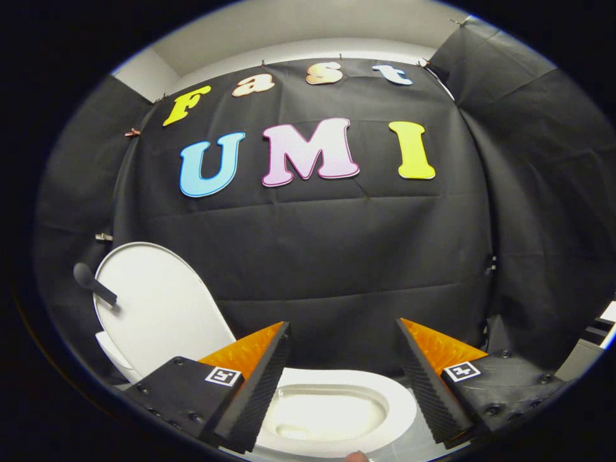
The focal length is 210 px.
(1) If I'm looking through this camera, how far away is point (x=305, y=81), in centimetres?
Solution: Approximately 77.0 cm.
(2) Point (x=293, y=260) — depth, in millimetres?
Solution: 722 mm or so.
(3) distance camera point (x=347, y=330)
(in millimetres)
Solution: Maybe 694 mm.
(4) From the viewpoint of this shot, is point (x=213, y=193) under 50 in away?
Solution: Yes
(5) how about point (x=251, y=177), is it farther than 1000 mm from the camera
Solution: No
